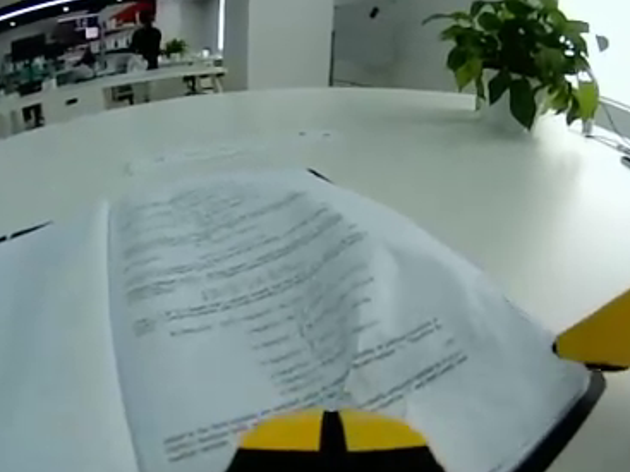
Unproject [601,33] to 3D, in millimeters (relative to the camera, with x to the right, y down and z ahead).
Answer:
(1726, -1268, 1416)

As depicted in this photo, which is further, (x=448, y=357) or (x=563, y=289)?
(x=563, y=289)

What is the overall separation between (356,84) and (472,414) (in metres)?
3.555

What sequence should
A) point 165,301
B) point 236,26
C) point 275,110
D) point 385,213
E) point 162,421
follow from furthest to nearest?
point 236,26
point 275,110
point 385,213
point 165,301
point 162,421

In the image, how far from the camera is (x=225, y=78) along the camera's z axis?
279.7 centimetres

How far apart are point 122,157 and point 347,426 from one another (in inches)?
17.42

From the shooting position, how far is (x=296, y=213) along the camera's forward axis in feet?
0.784

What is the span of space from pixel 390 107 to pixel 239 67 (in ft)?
7.177

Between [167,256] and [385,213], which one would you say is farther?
[385,213]

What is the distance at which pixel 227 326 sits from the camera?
0.496ft

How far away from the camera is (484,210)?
11.76 inches

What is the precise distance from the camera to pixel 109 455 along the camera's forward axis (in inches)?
3.65

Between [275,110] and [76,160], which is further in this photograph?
[275,110]

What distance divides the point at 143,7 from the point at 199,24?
1162 millimetres

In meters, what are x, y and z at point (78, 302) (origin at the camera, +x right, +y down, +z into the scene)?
(-0.126, 0.034, 0.160)

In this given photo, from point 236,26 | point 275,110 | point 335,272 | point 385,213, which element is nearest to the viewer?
point 335,272

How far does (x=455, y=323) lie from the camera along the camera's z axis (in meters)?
0.153

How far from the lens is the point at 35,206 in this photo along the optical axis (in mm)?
287

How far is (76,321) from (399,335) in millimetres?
155

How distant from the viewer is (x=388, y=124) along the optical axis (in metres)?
0.590

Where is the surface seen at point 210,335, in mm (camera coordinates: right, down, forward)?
(-45, 42, 147)

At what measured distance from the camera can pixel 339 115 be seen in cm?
63.6

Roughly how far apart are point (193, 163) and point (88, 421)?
1.042 feet
